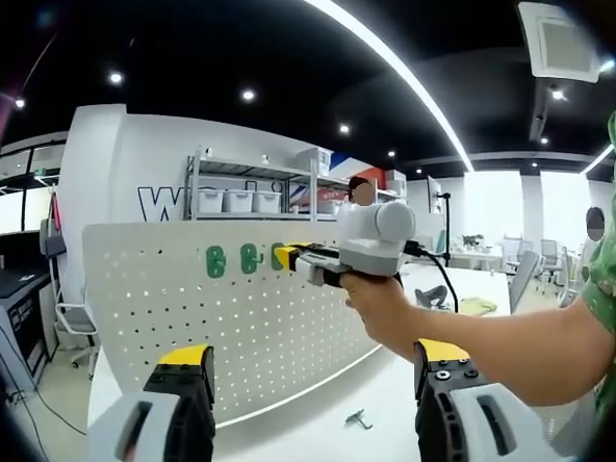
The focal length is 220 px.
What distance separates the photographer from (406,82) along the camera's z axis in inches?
65.47

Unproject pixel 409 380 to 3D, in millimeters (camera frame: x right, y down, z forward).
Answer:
(244, 354, 397)

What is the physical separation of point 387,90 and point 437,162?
2982 mm

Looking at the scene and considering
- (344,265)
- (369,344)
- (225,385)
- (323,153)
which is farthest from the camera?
(323,153)

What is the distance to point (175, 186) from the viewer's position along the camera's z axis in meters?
2.226

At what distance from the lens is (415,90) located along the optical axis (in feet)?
5.702

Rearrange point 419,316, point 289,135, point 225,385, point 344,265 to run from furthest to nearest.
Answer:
1. point 289,135
2. point 225,385
3. point 344,265
4. point 419,316

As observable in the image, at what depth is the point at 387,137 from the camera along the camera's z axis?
3851mm

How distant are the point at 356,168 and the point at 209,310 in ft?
14.956

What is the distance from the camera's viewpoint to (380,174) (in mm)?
5050

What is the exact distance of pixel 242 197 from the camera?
223.1 centimetres

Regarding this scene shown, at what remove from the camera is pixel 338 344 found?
0.454m

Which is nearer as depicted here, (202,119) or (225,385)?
(225,385)

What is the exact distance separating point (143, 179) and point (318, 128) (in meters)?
2.793

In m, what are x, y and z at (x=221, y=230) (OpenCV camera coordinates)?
(-0.120, -0.002, 0.288)

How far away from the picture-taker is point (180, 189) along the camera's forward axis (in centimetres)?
227.6

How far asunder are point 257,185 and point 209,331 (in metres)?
2.873

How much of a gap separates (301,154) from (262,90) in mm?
1157

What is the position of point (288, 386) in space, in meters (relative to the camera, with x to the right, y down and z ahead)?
(-0.040, 0.313, 0.363)

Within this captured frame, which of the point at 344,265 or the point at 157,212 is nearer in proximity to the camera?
the point at 344,265

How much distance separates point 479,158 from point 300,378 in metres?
5.464

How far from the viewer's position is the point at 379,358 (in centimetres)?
51.6

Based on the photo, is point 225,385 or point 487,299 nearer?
point 225,385
